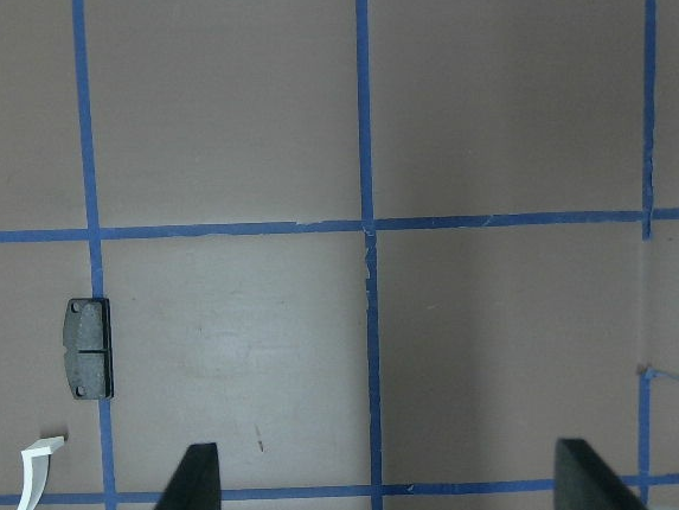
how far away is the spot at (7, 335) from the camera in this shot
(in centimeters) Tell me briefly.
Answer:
Relative to the camera, the spot at (7, 335) sits at a depth of 48.9 cm.
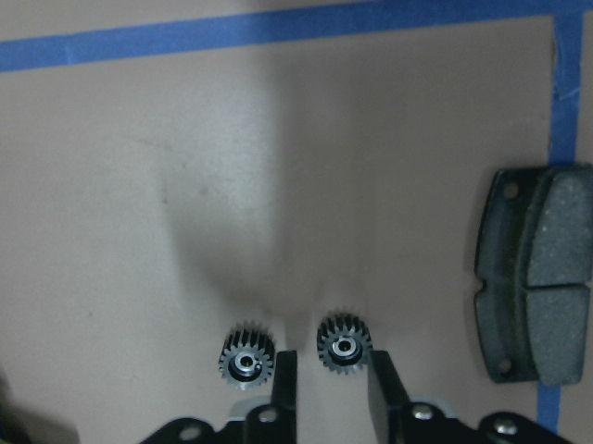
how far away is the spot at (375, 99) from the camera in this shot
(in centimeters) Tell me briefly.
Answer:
Relative to the camera, the spot at (375, 99) sits at a depth of 15.2 cm.
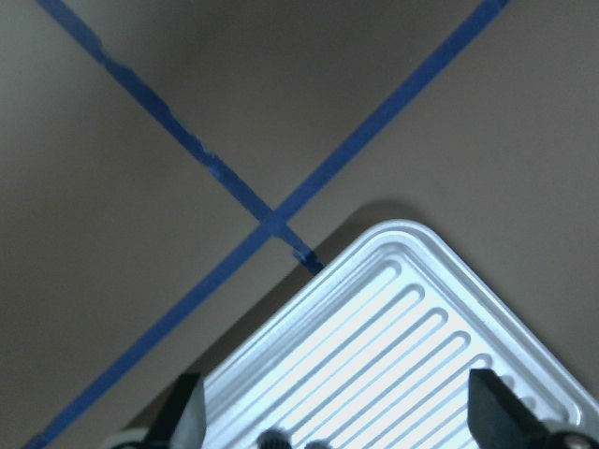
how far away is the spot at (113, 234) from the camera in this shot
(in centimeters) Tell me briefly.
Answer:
Relative to the camera, the spot at (113, 234) sits at a depth of 24.9 cm.
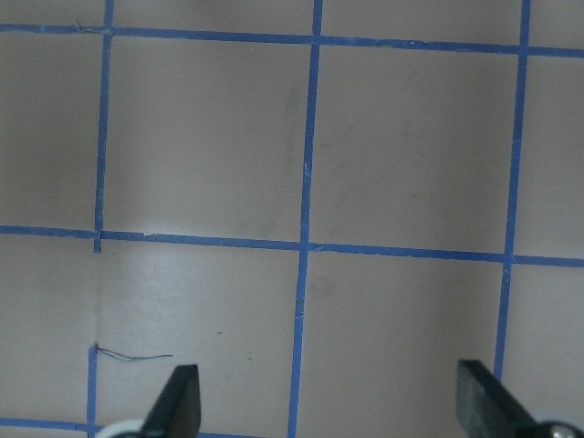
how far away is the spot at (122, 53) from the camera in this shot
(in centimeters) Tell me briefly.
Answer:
Relative to the camera, the spot at (122, 53) sits at a depth of 49.6 cm.
